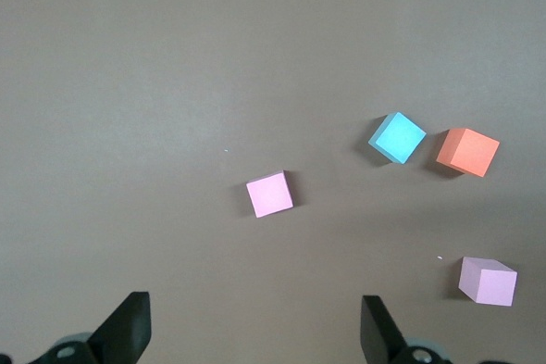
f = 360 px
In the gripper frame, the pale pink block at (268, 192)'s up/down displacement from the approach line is 0.2 cm up.
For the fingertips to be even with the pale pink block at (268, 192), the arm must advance 42.6 cm.
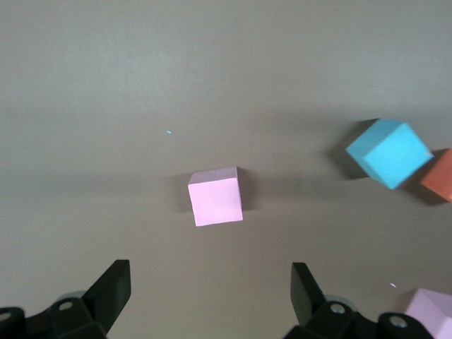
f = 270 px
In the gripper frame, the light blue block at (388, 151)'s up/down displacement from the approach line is 7.3 cm up.
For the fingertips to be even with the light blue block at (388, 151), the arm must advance 17.4 cm.
